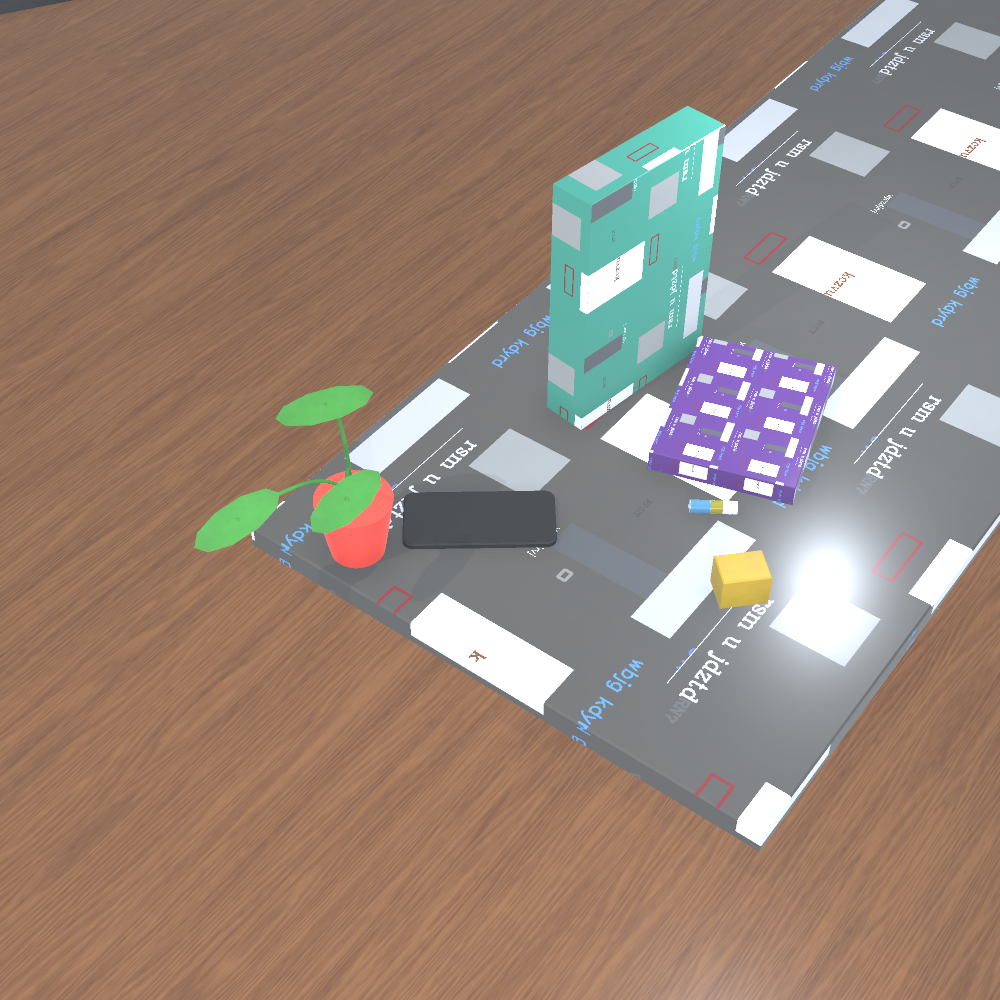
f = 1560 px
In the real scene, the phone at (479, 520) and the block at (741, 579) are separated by 0.28 m, point to point.
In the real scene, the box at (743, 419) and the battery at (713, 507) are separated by 0.13 m, point to point.
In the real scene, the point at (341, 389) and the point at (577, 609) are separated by 0.32 m, point to point.
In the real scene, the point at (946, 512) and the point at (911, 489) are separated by 0.05 m, point to point.
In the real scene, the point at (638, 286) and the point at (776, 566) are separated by 0.33 m, point to point.
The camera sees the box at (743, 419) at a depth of 1.70 m.
